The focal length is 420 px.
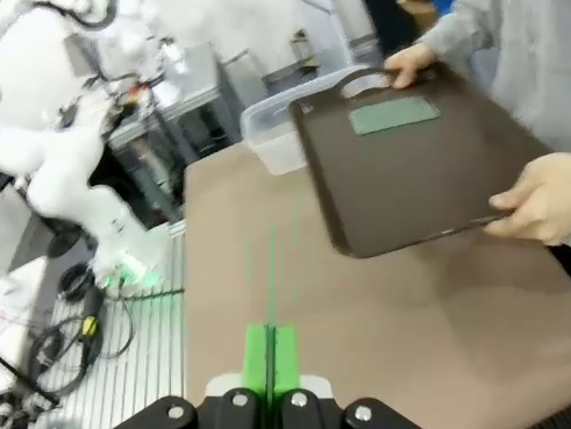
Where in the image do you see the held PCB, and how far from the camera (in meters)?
(394, 116), 0.591 meters

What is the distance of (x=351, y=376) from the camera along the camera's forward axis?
52.0 cm

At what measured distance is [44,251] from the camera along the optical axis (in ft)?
9.486

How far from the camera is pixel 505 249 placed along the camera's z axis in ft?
1.877

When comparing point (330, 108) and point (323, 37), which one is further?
point (323, 37)

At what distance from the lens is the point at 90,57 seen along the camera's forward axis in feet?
6.939

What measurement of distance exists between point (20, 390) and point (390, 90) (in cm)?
111.1

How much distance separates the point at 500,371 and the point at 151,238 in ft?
2.963

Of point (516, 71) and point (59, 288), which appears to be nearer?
point (516, 71)

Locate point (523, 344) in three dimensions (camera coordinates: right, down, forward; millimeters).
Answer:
(309, 162, 457)

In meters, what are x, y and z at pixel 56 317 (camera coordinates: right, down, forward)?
(-0.666, 0.296, 1.060)

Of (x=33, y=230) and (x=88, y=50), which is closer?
(x=88, y=50)

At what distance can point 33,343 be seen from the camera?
987 millimetres

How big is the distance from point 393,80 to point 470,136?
20.2cm

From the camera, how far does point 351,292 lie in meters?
0.622

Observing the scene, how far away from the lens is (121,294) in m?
0.986

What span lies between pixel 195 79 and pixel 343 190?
1.769m

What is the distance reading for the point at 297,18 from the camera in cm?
307.1
